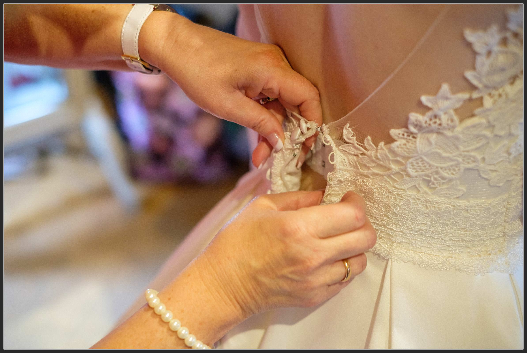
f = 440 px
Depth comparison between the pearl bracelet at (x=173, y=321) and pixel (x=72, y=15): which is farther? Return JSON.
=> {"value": "pixel (x=72, y=15)"}
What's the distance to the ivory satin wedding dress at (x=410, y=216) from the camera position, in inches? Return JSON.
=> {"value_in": 12.2}
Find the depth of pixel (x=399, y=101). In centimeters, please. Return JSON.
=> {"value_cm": 28.5}
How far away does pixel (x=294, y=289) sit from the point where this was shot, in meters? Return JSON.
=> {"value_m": 0.304}
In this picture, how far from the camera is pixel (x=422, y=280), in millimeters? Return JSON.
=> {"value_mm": 321}
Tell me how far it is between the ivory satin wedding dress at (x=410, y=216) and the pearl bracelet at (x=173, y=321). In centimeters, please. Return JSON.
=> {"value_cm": 18.7}
